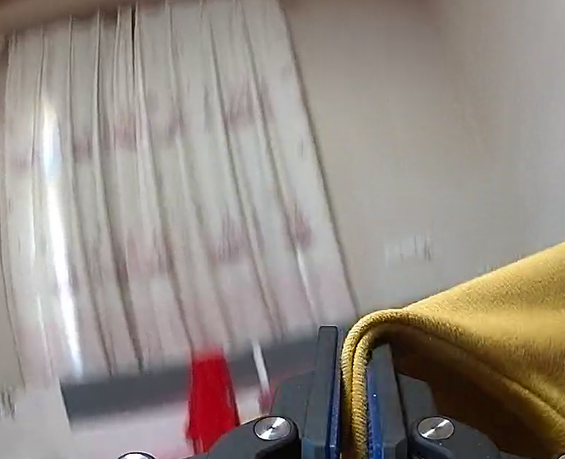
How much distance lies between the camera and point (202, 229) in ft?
6.70

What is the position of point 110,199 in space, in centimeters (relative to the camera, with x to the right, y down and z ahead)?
(-81.2, -13.4, 202.6)

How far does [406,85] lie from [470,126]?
0.44 meters

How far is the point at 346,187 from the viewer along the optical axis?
2212 mm

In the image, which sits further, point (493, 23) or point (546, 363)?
point (493, 23)

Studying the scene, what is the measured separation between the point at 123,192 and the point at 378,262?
4.145 feet

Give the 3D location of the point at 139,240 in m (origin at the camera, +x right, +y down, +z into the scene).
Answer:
(-0.658, 0.053, 2.006)

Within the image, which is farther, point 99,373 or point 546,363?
point 99,373

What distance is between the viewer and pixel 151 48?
86.50 inches

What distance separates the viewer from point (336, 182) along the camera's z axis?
221.4cm

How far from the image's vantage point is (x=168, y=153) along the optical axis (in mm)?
2097

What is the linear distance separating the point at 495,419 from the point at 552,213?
2185 mm

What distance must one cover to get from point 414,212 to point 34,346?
78.33 inches

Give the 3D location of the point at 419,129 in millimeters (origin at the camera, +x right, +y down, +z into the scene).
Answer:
(738, -549, 2341)

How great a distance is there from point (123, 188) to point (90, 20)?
1.05 meters

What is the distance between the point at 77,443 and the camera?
1.78 meters

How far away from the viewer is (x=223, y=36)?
88.74 inches

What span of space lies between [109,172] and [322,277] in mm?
1124

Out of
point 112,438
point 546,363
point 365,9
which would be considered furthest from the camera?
point 365,9

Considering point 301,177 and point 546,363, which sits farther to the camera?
point 301,177

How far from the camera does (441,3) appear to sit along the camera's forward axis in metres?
2.53

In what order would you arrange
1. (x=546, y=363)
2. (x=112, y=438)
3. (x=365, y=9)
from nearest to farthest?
(x=546, y=363)
(x=112, y=438)
(x=365, y=9)

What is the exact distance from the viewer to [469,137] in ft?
7.72
